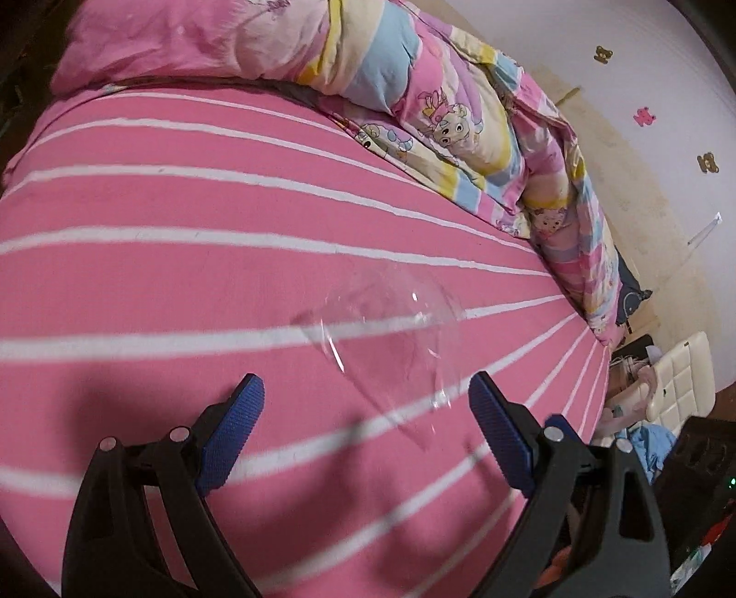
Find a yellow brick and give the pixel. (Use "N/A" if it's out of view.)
N/A
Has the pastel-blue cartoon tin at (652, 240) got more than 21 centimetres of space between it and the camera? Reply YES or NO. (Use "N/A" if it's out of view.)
N/A
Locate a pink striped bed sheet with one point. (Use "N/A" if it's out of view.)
(161, 276)
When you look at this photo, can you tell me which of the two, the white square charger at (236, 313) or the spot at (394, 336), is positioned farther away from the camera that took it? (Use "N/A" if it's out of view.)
N/A
